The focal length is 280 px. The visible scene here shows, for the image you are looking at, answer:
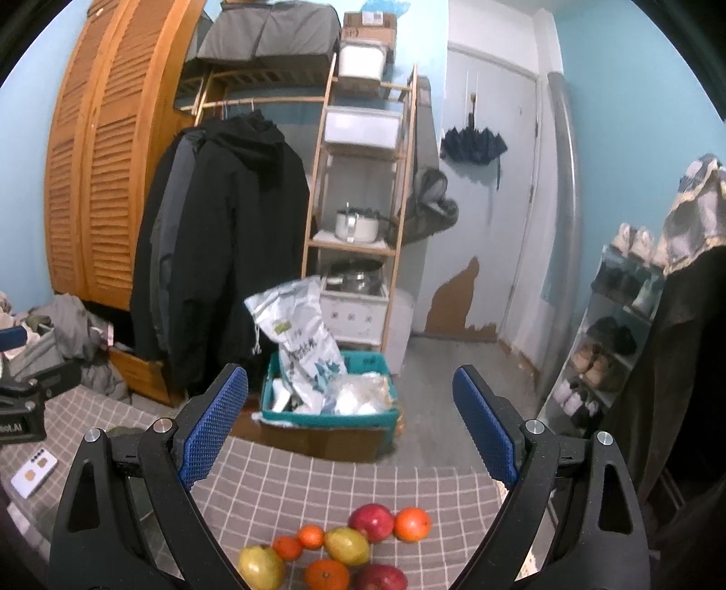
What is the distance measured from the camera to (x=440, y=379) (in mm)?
1403

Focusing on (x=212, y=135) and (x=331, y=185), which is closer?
(x=212, y=135)

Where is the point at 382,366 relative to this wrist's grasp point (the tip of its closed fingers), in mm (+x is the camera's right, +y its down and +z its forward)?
(97, 191, 727)

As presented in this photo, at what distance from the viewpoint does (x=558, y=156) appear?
118.4 cm

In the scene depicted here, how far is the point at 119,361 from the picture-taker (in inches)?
33.02

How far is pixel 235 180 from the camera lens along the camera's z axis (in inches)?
25.79

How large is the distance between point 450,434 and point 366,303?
2.260 ft

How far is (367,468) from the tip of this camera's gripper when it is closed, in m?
0.440

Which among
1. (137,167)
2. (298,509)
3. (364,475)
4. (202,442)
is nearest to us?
(202,442)

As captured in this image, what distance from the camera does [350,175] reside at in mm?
1062

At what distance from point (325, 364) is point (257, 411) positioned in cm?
31.7

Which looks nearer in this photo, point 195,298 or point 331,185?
point 195,298

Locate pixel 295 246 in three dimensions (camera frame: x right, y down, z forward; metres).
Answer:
(-0.181, -0.154, 0.881)

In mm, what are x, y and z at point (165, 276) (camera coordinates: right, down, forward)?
(-500, -48, 632)

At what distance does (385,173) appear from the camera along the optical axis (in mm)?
1056

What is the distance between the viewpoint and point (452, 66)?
122.9cm

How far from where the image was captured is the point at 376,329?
2.972 ft

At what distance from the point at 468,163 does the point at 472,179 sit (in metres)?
0.104

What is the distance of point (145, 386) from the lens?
866 mm

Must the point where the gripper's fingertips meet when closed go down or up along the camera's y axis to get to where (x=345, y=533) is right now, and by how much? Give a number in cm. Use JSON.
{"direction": "down", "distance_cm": 31.5}

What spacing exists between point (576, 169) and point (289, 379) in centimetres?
169.9

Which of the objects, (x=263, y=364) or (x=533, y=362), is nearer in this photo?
(x=263, y=364)

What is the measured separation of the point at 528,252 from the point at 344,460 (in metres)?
1.653

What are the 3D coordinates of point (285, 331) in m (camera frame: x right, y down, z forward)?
(-0.163, 0.091, 0.670)

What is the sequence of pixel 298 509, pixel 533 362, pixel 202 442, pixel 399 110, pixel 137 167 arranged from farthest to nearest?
pixel 533 362
pixel 399 110
pixel 137 167
pixel 298 509
pixel 202 442

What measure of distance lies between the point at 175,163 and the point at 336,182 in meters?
0.641

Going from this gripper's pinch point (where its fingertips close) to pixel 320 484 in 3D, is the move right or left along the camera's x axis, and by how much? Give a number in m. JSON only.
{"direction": "left", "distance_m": 0.059}
